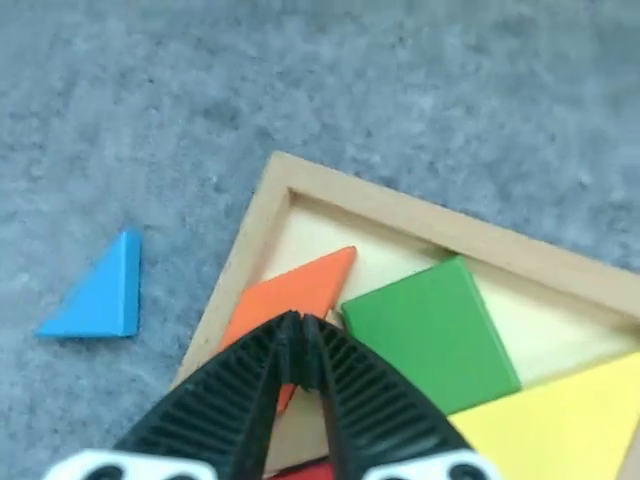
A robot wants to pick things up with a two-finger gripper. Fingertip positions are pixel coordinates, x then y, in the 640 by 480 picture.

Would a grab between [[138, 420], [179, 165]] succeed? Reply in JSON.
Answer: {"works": false, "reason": "slips"}

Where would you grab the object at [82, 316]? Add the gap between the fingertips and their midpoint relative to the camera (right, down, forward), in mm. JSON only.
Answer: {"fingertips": [[64, 391], [160, 194]], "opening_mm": 71, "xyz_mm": [-71, 17, 147]}

